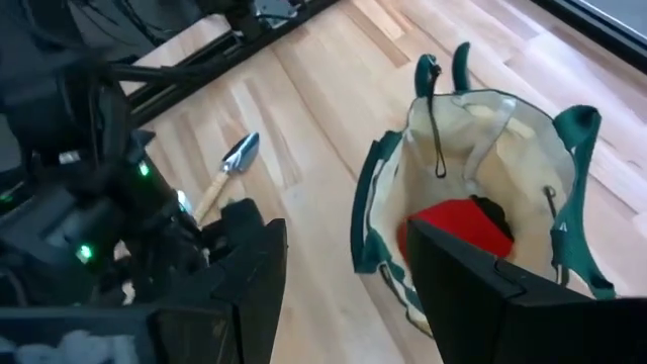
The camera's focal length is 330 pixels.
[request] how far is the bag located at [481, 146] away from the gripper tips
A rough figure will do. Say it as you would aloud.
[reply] twenty-seven centimetres
